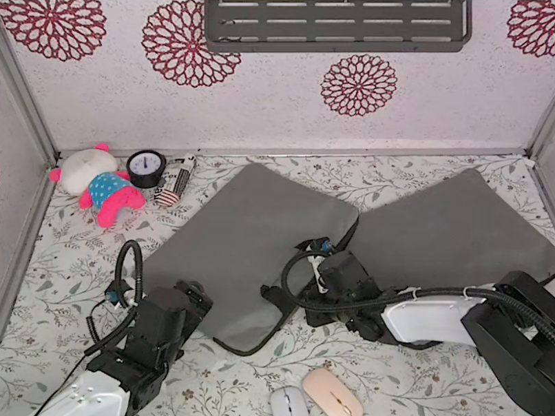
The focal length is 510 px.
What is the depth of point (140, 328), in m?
0.670
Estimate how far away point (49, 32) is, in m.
1.031
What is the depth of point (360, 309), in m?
0.751
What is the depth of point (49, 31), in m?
1.030
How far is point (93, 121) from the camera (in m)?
1.209
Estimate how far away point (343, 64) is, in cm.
110.3
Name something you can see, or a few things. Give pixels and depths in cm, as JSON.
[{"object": "pink computer mouse", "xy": [330, 394], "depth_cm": 85.0}, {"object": "pink white plush toy", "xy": [93, 174], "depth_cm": 110.1}, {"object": "small striped tool", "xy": [169, 195], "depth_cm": 111.4}, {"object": "black round gauge", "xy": [146, 167], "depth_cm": 117.7}]
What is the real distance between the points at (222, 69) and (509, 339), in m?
0.810
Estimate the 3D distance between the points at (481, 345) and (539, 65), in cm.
81.0
